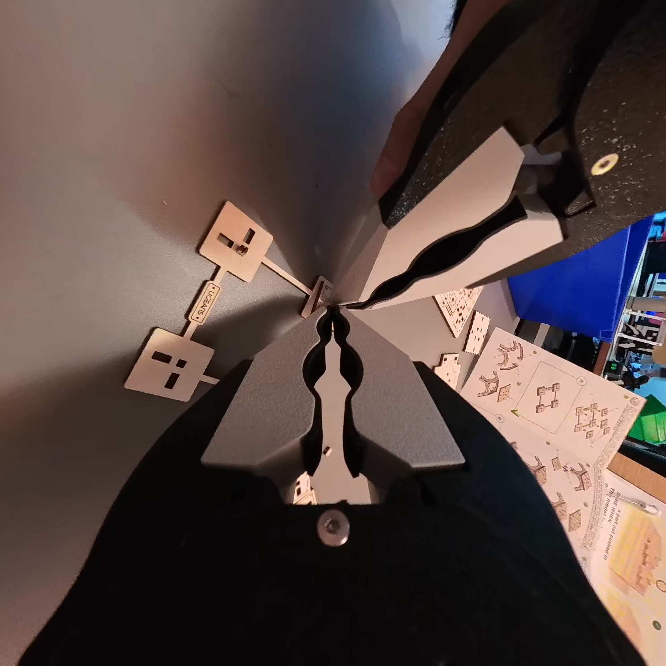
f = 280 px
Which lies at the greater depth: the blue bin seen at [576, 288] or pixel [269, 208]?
the blue bin seen at [576, 288]
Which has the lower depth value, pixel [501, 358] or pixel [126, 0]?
pixel [126, 0]
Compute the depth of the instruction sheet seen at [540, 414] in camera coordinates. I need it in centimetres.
31.3 cm
